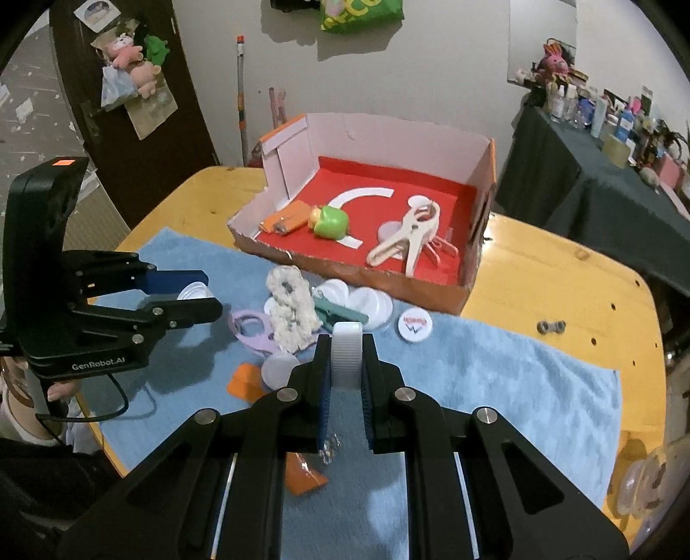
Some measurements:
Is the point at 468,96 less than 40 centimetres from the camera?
No
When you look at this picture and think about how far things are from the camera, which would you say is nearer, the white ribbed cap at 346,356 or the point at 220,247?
The white ribbed cap at 346,356
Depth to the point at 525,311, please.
Around 23.9 centimetres
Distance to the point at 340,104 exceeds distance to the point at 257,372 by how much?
Around 87.7 centimetres
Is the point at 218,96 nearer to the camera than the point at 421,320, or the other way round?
The point at 421,320
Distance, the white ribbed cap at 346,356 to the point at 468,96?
Around 118.9 centimetres
